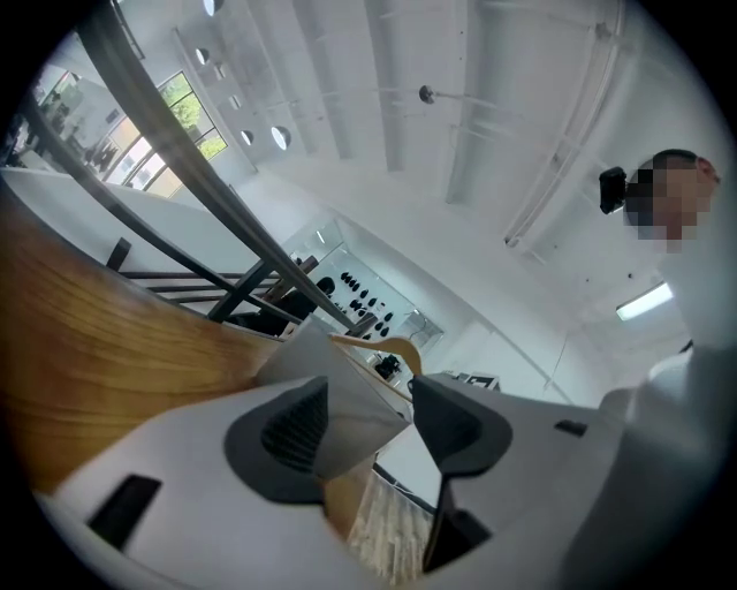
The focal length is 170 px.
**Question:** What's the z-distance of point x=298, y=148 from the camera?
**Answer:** 13.5 ft

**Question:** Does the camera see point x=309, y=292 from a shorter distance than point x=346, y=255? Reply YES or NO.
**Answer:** YES

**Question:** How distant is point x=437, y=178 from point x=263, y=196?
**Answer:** 14.8 ft

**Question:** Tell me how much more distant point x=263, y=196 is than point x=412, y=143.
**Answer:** 5.8 ft

